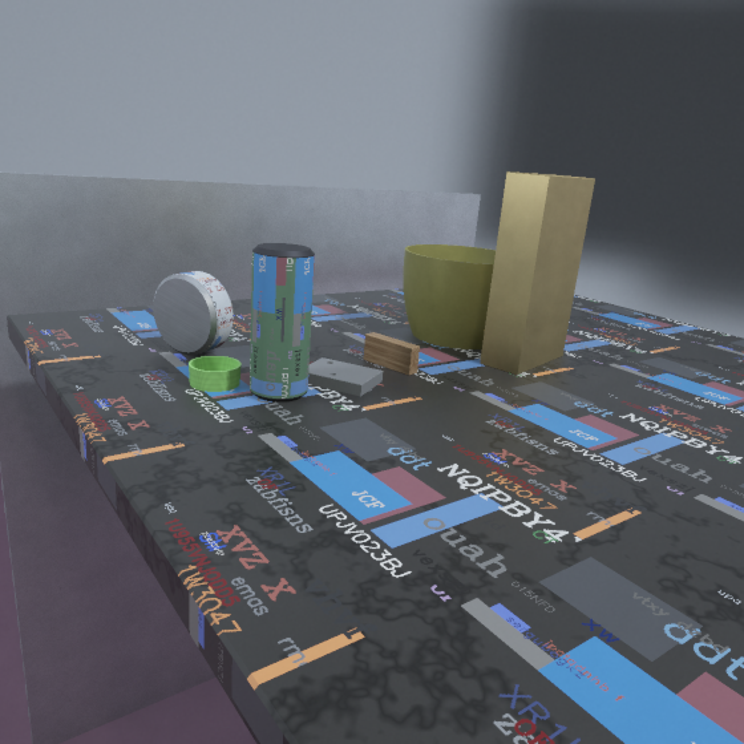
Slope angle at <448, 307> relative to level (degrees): 81
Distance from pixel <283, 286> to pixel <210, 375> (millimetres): 111
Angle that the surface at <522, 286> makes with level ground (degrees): 90
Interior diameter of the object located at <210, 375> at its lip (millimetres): 44
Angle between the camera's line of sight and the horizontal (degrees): 19
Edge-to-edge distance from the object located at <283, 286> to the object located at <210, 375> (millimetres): 13
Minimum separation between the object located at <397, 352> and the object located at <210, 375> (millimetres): 151
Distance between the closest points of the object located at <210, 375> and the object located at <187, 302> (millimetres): 40
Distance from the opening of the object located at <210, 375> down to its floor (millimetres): 15
